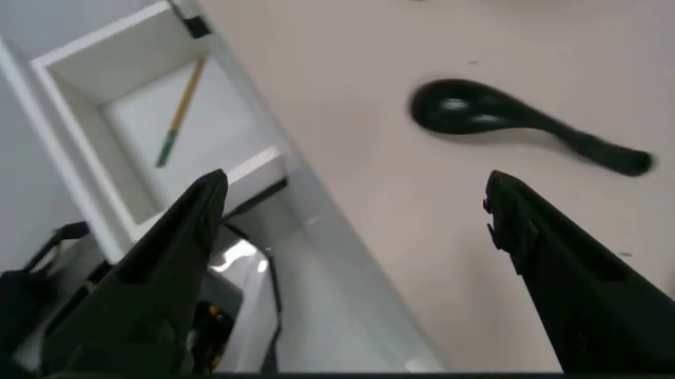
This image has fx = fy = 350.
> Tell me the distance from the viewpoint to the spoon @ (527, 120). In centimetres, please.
Approx. 23.5cm.
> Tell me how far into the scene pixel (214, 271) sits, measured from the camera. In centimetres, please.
Approx. 75.9cm.
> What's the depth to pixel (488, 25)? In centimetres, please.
Approx. 27.7cm.
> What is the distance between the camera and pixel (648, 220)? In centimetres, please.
Approx. 25.6cm.
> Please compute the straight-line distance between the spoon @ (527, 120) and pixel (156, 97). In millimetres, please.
Approx. 655mm.
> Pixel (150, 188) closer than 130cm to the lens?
Yes.
